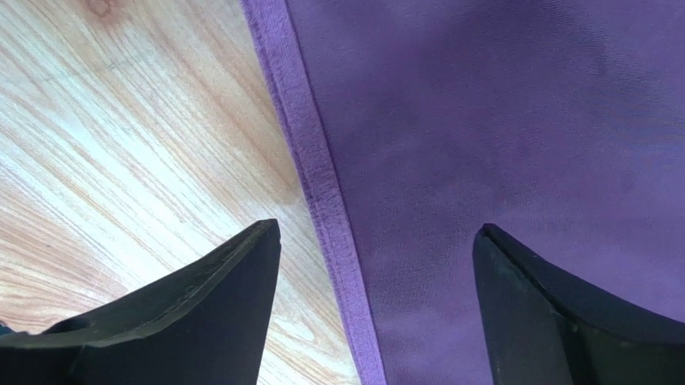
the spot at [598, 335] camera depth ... 0.064 metres
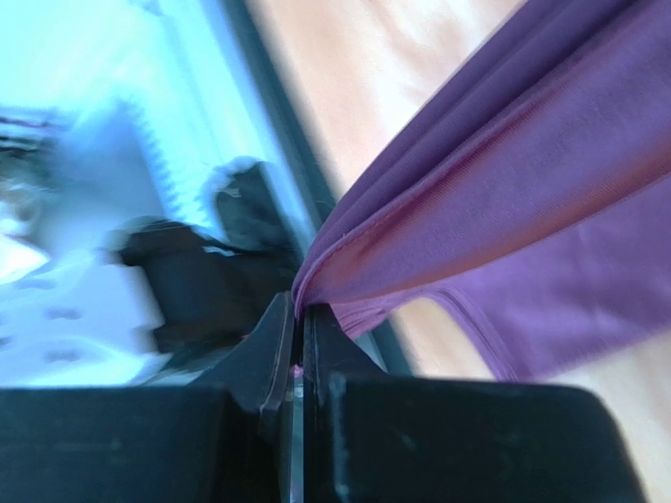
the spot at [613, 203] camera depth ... 0.235 metres
